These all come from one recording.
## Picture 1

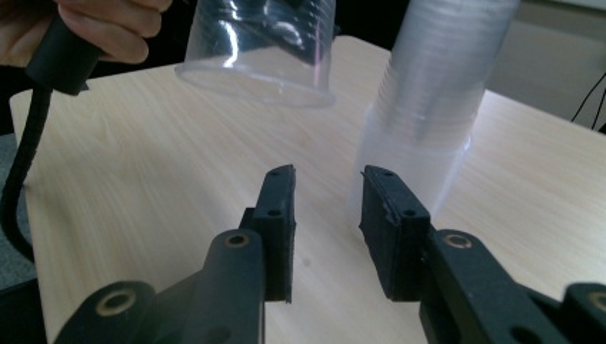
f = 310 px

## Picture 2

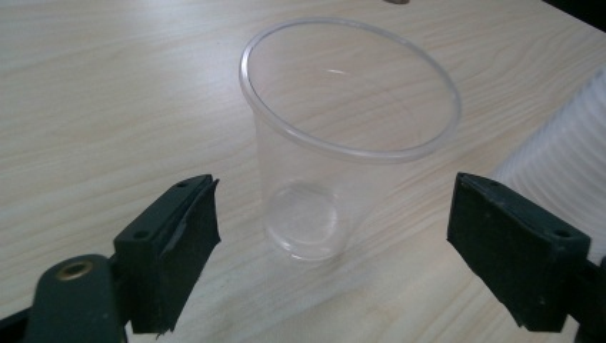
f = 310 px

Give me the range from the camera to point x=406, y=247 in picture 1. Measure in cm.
Around 7.6 cm.
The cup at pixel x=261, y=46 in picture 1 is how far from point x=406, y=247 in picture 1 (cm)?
Around 8.5 cm.
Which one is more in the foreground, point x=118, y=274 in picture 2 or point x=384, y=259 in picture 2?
Point x=118, y=274 in picture 2.
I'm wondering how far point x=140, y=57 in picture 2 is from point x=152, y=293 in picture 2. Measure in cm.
The distance is about 22.1 cm.
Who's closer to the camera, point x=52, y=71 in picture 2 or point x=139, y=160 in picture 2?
Point x=139, y=160 in picture 2.
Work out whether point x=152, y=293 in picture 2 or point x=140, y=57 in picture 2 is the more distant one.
Point x=140, y=57 in picture 2, by depth.
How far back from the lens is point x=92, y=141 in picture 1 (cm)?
Roughly 32.2 cm from the viewpoint.
